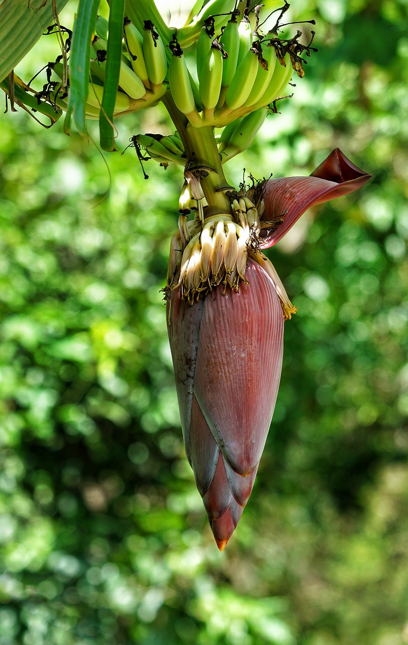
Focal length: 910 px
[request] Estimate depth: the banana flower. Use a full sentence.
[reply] Measured from the camera, the banana flower is 28.5 in away.
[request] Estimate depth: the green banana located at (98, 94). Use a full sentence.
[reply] Measured from the camera, the green banana located at (98, 94) is 31.2 in away.
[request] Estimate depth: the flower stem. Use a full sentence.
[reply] Measured from the camera, the flower stem is 30.7 in away.
